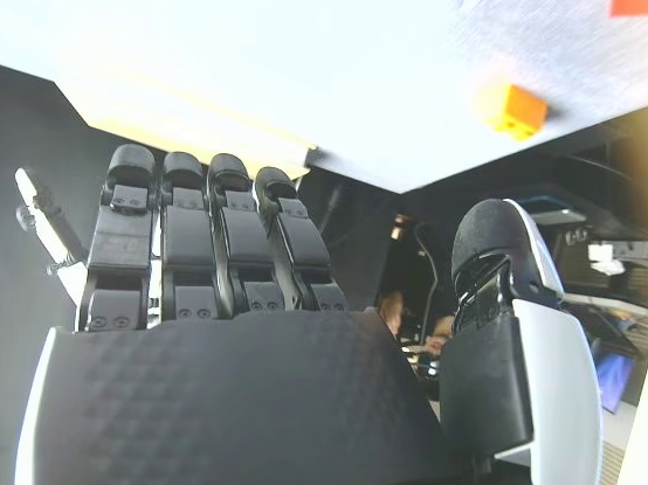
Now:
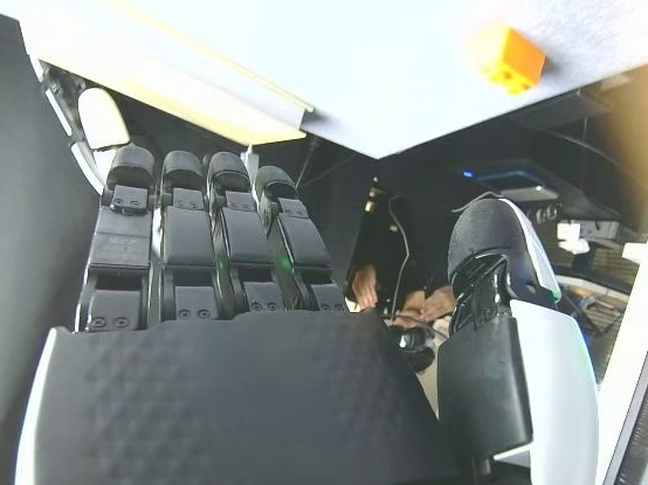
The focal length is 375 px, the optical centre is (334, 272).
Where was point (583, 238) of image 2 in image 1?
[616, 259]
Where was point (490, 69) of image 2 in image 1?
[494, 120]
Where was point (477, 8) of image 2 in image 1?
[480, 69]
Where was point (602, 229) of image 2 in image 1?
[636, 249]
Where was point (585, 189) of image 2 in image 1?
[612, 211]
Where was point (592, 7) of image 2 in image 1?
[583, 65]
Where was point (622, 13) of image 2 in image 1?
[611, 69]
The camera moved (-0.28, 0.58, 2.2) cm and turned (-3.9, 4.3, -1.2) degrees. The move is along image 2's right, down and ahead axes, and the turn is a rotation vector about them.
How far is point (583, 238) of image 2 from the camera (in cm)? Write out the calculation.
Match in image 1: (616, 259)
Lens distortion: too large to triangulate
Estimated depth ~ 94.5 cm
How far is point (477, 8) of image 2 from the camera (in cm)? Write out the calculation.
Match in image 1: (480, 69)
Lens distortion: too large to triangulate
Estimated depth ~ 17.9 cm
